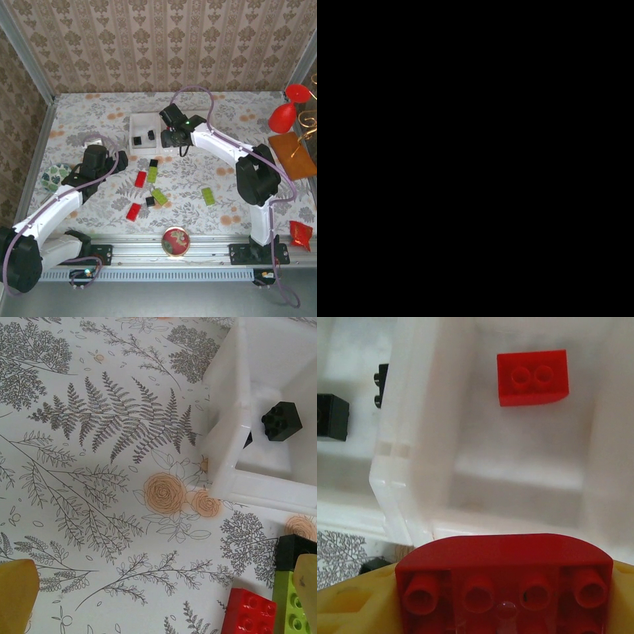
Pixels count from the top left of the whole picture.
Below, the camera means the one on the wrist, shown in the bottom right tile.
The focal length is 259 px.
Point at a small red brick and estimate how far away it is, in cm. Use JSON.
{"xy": [533, 377], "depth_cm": 17.5}
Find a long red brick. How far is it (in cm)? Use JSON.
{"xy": [505, 581], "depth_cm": 6.9}
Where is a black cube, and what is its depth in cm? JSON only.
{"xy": [317, 416], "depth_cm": 18.4}
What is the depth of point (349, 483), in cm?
20.3
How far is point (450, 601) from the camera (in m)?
0.073
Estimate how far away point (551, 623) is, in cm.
7.3
